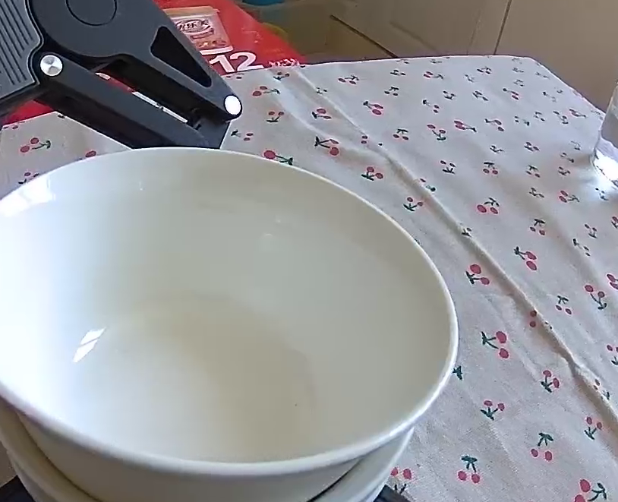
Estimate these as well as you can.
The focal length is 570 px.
At what distance from the camera does the point at [151, 135] appear? (Unit: inches) Format: JSON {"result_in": 6.7}
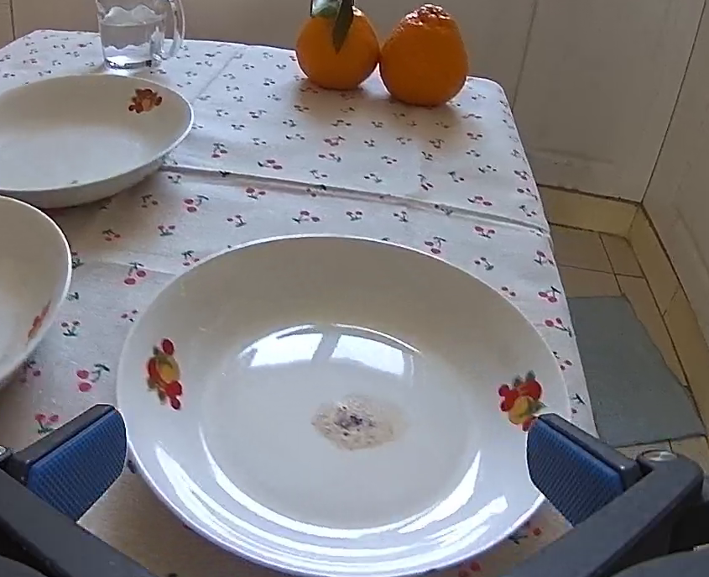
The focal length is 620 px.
At what distance from the camera does the point at [663, 154] appear? (Unit: inches) Format: JSON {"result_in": 51.5}
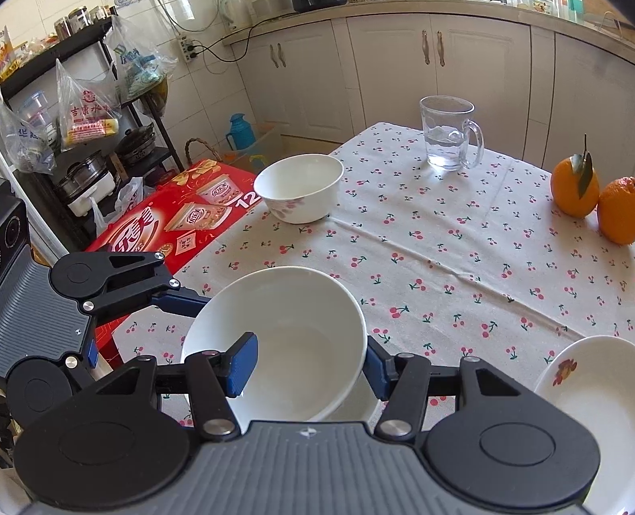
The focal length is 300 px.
At what distance from the camera does the point at [83, 147] appear? (Unit: inches) Format: JSON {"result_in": 41.7}
